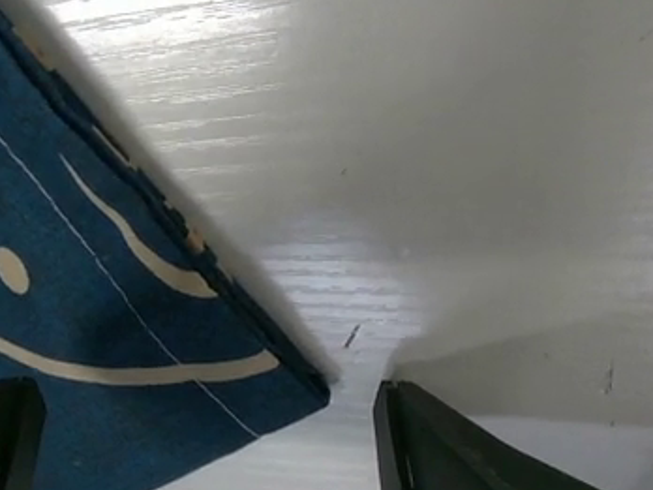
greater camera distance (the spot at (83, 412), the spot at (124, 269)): spot at (83, 412)
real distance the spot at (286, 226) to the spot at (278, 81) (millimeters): 26
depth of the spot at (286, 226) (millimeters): 137
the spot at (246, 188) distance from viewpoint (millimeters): 136
